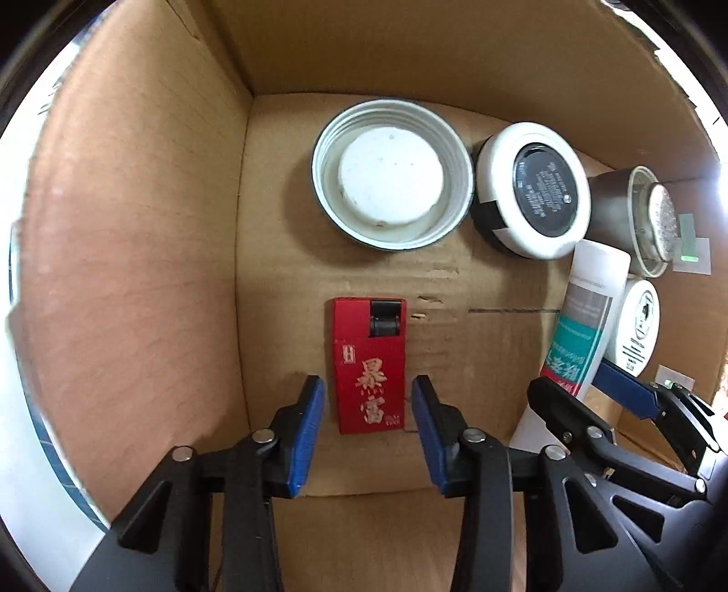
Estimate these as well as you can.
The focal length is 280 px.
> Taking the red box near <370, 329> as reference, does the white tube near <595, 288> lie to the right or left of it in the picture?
right
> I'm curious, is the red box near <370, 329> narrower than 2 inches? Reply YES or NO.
YES.
